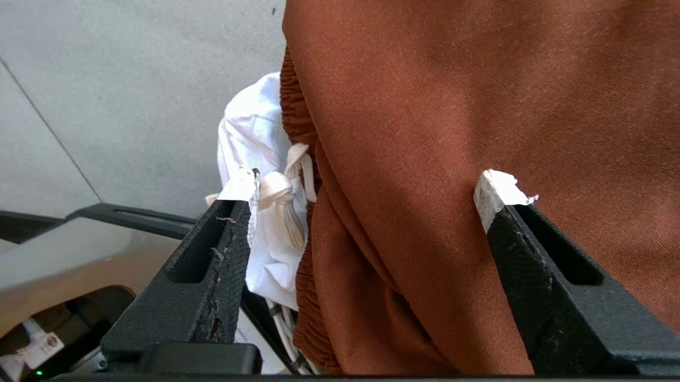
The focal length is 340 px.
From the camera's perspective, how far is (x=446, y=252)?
0.120m

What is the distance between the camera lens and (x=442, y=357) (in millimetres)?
144

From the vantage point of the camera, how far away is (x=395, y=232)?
0.425 ft

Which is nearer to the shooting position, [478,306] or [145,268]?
[478,306]

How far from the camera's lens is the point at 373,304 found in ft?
0.519

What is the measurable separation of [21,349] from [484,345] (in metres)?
0.508

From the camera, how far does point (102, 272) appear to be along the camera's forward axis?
0.358 metres

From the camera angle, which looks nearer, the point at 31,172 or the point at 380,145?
the point at 380,145

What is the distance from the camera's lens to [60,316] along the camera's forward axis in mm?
383

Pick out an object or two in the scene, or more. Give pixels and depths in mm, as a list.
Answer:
- garment (451, 132): 122 mm

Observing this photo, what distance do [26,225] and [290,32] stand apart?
43.9 cm

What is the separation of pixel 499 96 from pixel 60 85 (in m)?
0.762

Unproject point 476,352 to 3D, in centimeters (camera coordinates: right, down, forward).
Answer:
(4.6, 5.6, 12.0)

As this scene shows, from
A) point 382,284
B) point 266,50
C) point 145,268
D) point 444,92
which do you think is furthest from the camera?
point 266,50

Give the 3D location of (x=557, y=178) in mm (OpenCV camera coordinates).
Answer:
(69, -5, 112)

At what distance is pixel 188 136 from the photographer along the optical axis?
0.599 meters

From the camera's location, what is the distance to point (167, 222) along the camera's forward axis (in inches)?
14.99

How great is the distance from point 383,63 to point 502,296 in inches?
3.61
